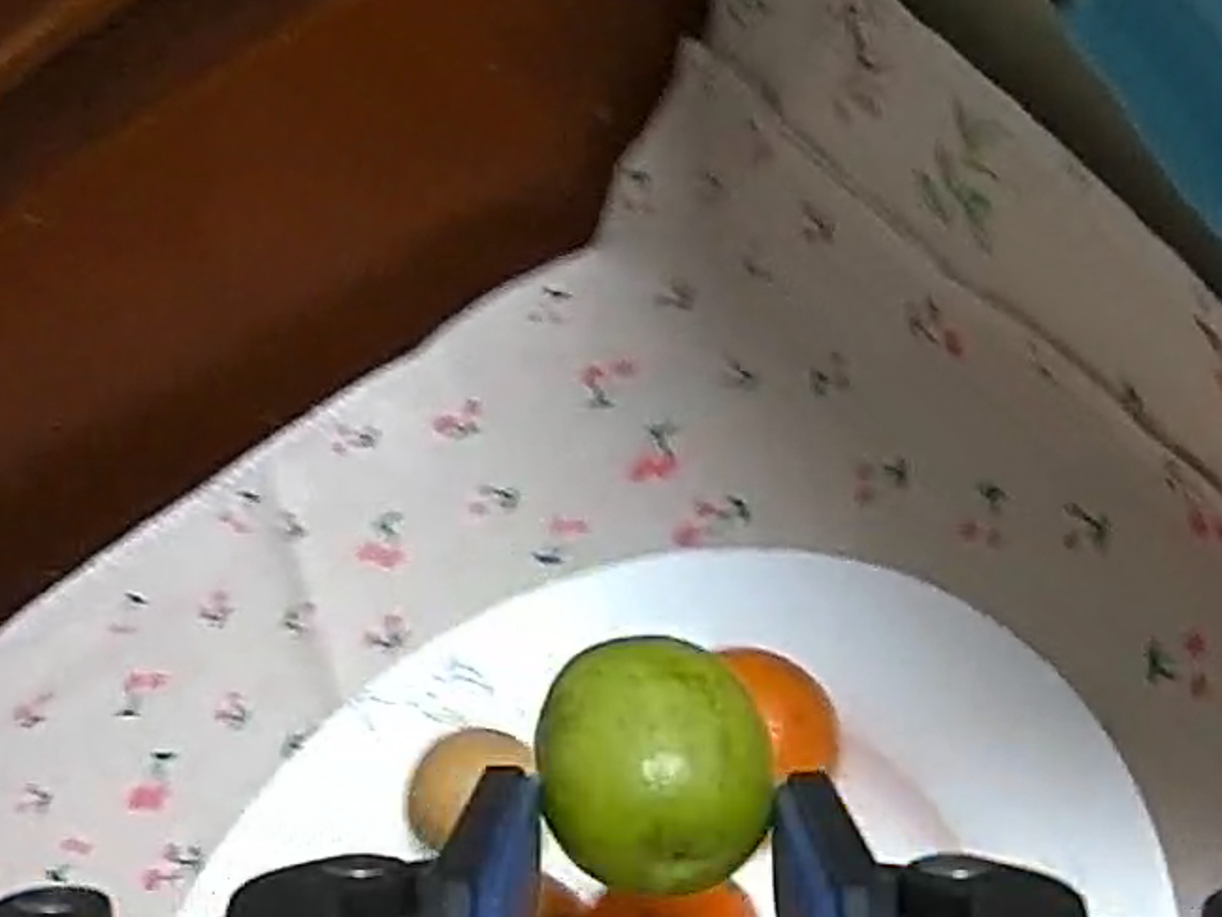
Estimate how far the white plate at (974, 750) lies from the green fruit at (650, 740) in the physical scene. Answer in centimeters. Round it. around 11 cm
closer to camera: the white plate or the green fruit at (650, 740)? the green fruit
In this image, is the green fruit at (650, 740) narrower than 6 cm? yes
